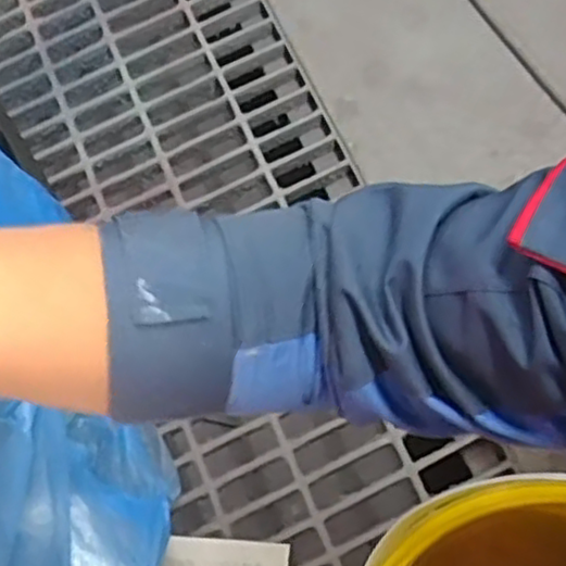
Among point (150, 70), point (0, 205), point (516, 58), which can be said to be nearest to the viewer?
point (0, 205)

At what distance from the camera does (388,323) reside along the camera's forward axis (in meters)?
0.305

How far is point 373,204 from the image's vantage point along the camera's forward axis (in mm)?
332

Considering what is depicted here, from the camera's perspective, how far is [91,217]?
980mm

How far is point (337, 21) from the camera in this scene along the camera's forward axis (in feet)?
3.245

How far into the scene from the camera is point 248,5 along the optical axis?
1.043 m

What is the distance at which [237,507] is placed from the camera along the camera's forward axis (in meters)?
0.858

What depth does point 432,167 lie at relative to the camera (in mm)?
925

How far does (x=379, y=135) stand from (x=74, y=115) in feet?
1.397

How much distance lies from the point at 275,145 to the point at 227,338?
27.33 inches

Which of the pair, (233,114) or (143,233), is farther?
(233,114)

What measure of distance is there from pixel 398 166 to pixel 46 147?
1.568ft

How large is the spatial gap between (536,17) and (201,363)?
78.2 cm

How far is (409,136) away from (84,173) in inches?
17.12

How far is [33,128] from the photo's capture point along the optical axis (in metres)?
1.037

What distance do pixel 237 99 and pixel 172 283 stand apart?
735 millimetres

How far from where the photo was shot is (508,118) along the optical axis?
900mm

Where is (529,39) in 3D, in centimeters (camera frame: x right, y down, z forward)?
(31.6, -31.2, 91.0)

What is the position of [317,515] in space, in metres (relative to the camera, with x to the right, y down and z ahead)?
(0.040, 0.253, 0.842)

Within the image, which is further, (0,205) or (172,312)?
(0,205)

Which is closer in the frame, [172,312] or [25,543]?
[172,312]

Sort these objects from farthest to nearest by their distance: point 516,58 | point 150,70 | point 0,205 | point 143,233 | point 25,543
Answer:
1. point 150,70
2. point 516,58
3. point 0,205
4. point 25,543
5. point 143,233

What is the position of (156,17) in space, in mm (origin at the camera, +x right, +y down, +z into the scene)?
(-182, -385, 1066)
